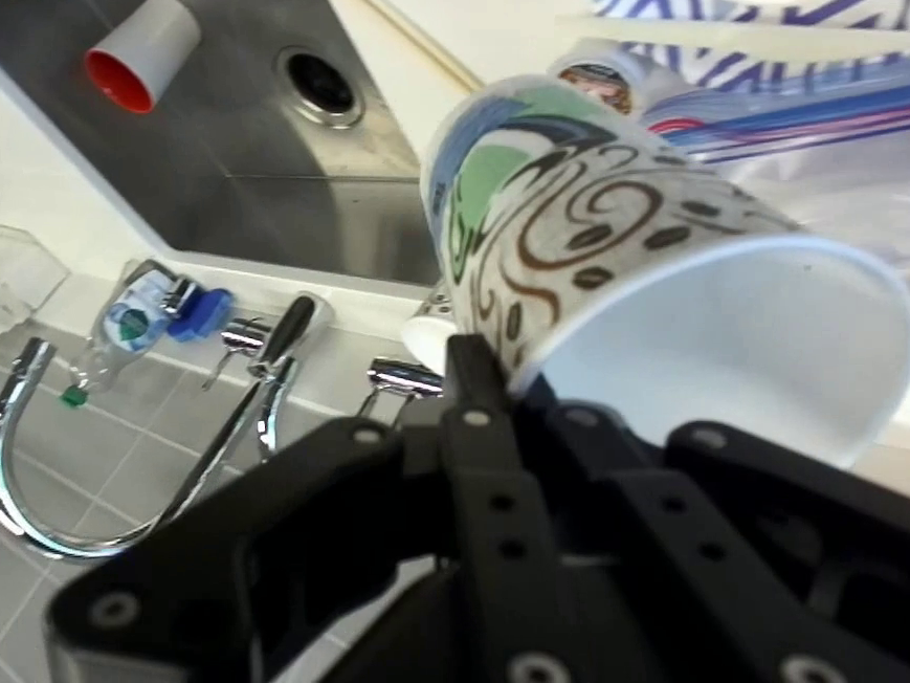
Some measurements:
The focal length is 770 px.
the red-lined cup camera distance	86.0 cm
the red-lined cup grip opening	8.1 cm
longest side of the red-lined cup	13.8 cm
